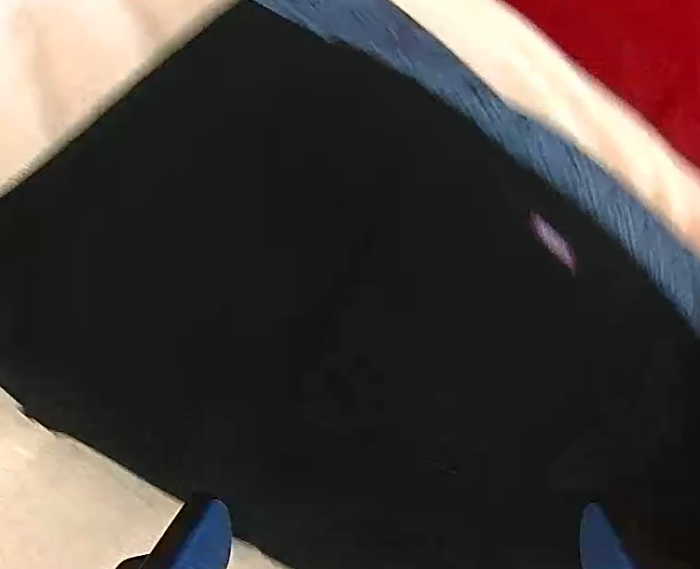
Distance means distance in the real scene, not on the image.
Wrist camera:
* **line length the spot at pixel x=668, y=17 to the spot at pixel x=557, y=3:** 6 cm
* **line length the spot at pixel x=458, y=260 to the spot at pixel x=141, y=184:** 10 cm
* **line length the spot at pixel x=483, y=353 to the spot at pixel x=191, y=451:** 10 cm
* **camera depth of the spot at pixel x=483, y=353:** 18 cm
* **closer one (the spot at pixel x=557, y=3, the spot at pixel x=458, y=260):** the spot at pixel x=458, y=260
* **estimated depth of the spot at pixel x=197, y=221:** 16 cm
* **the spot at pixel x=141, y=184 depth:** 15 cm
